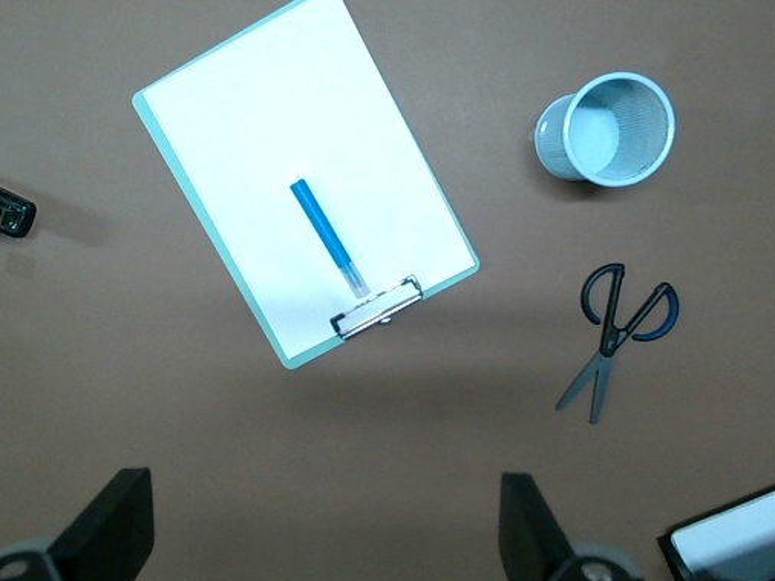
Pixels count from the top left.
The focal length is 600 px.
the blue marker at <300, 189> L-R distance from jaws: Left by 2.1 in.
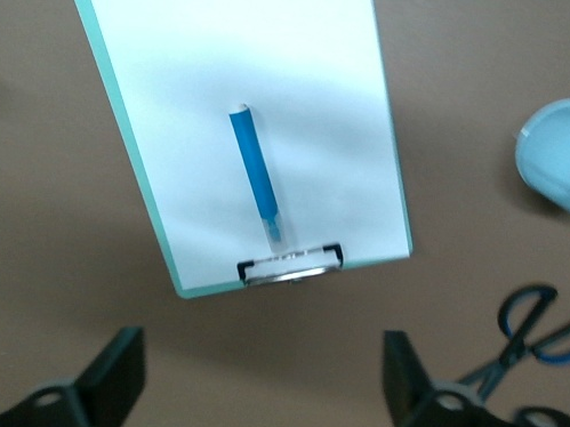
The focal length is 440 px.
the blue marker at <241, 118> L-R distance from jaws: Left by 1.2 in.
